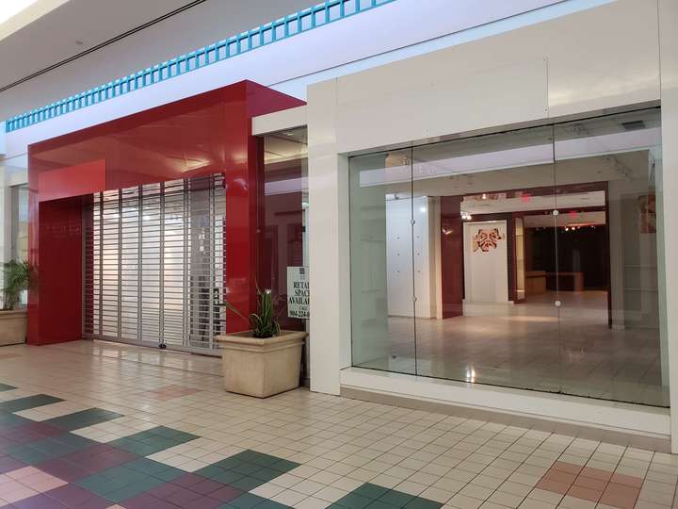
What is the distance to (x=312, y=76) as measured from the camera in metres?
8.34

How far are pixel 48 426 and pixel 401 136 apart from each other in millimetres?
4409

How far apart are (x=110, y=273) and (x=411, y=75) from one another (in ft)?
23.8

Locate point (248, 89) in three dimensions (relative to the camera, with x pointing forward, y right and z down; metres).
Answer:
(6.52, -1.16, -2.11)

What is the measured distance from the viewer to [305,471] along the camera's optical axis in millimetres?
3602

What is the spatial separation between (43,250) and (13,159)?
3902mm

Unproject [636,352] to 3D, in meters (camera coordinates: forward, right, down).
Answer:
(4.43, 2.58, 0.85)

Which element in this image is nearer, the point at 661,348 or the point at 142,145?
the point at 661,348

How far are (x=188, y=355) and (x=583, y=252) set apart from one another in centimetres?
613

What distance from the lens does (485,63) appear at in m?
4.75

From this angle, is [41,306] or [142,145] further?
[41,306]

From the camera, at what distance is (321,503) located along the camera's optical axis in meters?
3.11

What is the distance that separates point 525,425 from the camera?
14.6 feet

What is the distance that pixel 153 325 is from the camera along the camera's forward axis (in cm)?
909

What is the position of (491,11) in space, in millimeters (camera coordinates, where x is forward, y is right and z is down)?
(6836, 2038, -3249)

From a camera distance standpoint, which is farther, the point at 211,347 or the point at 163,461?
the point at 211,347

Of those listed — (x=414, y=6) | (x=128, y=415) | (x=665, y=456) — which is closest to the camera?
(x=665, y=456)

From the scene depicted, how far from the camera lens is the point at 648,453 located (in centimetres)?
383

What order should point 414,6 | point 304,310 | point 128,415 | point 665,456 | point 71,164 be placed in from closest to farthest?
point 665,456 → point 128,415 → point 304,310 → point 414,6 → point 71,164

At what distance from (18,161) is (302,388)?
10.1 m

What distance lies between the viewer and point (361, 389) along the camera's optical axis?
17.9 ft

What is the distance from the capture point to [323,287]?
579cm

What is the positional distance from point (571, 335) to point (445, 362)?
134 centimetres
